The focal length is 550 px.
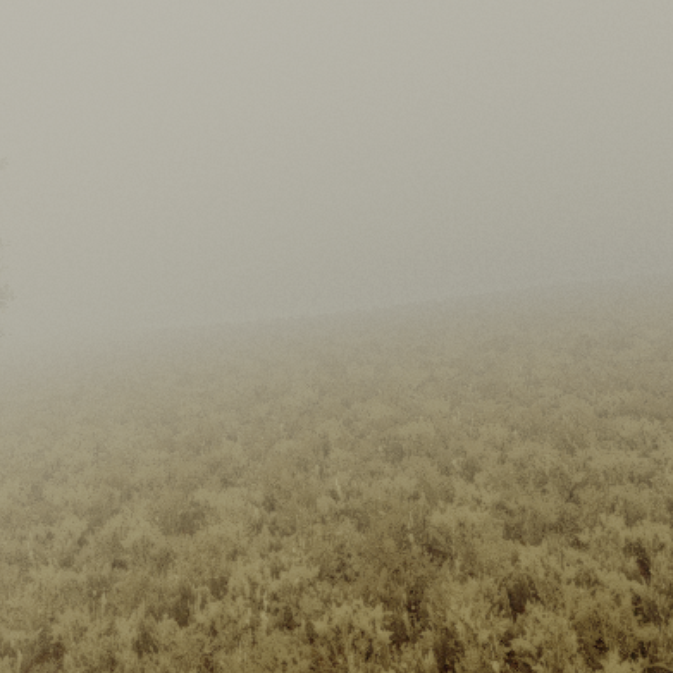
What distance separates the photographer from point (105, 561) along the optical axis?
283 inches

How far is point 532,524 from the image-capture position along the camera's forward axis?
24.0ft

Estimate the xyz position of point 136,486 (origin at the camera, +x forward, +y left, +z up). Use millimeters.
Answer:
(9417, 3419, -2484)

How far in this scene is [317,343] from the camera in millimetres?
26935

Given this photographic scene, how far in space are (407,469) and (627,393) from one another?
17.4 ft

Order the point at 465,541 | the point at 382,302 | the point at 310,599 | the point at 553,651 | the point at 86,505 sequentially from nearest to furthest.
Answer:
the point at 553,651 → the point at 310,599 → the point at 465,541 → the point at 86,505 → the point at 382,302

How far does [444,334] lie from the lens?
25.6 m

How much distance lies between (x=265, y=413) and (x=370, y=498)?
6.59 m

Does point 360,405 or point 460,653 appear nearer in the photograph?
point 460,653

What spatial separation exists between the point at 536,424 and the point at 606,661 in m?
6.91

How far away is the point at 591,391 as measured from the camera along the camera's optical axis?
13.6 m

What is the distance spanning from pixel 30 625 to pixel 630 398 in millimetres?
10611

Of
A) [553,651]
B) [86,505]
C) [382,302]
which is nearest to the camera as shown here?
[553,651]

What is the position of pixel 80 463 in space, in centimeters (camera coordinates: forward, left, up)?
(1088, 514, -250)

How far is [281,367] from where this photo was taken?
20.0 meters

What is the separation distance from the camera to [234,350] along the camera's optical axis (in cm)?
2788

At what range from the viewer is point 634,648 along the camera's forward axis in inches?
201

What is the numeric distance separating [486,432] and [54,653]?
704cm

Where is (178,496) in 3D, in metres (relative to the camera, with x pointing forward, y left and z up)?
(8.27, 2.37, -2.30)

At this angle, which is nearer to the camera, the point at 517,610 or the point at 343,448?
the point at 517,610

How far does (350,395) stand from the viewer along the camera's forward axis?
14420 millimetres

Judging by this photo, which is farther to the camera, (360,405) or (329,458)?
(360,405)

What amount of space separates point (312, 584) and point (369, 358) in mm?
14461
